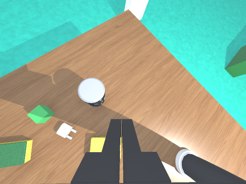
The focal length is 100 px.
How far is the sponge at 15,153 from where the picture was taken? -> 258 millimetres
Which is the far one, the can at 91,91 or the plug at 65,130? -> the plug
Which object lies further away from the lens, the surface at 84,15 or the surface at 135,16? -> the surface at 84,15
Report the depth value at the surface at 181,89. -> 430 millimetres
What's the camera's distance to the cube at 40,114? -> 281 millimetres
